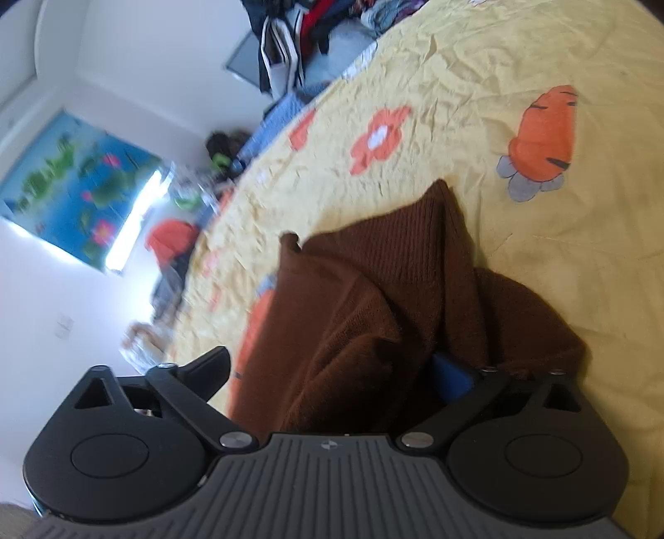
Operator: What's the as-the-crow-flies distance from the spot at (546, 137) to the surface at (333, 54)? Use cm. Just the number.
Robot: 174.6
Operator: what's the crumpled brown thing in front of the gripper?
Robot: a piece of knit clothing
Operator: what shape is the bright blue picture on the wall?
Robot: It's rectangular.
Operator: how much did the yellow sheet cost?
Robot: can't tell from the photo
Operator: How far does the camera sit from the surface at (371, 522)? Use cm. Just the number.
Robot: 3.7
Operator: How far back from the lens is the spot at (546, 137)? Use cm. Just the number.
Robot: 13.2
